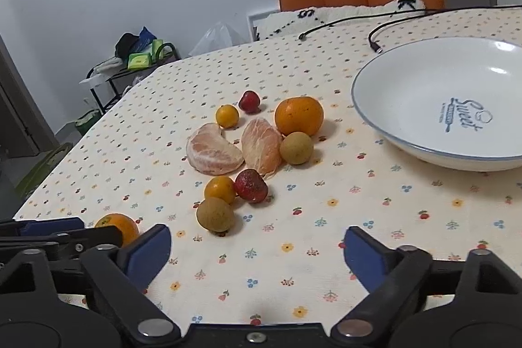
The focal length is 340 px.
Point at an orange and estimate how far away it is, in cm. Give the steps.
Pixel: (300, 114)
Opposite edges: (274, 115), (323, 116)
Size in the image = √((323 − 274)² + (116 − 115)²) = 49 px
Physical size ≈ 4.3 cm
Distance from the camera = focal length × physical size / size in the image = 340 × 4.3 / 49 = 29.8 cm
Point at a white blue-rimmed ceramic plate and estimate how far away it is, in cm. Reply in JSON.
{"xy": [468, 103], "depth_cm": 26.7}
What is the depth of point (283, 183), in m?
0.269
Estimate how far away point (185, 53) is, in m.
2.015
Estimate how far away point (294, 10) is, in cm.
90.7
